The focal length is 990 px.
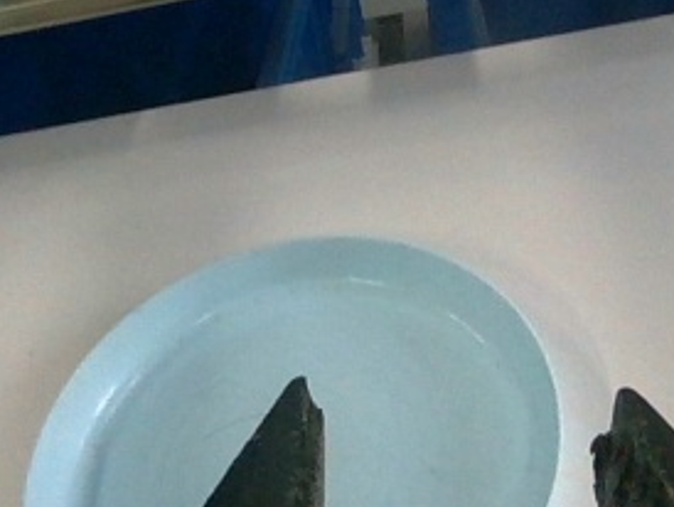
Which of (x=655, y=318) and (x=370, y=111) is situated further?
(x=370, y=111)

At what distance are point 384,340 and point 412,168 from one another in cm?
11.5

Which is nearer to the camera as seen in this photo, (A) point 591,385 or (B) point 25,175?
(A) point 591,385

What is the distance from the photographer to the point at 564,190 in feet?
1.417

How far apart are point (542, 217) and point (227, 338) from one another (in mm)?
144

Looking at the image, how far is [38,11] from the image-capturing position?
44.7 centimetres

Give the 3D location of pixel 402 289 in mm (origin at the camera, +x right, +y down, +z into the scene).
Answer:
(26, 14, 393)

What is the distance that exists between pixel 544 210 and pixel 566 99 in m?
0.083

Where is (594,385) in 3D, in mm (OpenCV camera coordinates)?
(92, 47, 350)

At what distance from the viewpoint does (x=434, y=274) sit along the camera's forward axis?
1.260ft

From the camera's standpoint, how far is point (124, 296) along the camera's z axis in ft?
1.451

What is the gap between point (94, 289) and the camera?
451mm

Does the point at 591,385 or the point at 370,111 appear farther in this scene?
the point at 370,111

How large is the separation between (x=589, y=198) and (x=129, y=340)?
203 mm

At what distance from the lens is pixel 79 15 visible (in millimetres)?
449

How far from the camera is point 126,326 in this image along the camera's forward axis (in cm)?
39.5

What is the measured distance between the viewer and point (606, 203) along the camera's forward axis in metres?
0.422

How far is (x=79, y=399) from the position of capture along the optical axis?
14.85 inches

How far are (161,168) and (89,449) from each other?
0.182m

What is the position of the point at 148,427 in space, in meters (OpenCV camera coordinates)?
(-0.070, 0.065, 0.376)

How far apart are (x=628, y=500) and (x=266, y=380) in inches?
11.56
